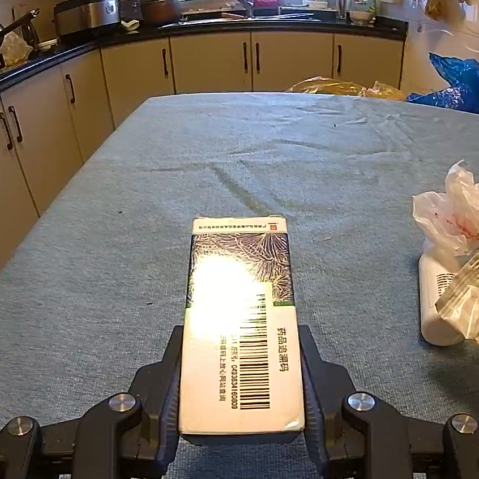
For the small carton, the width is 0.03 m.
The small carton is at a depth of 0.09 m.
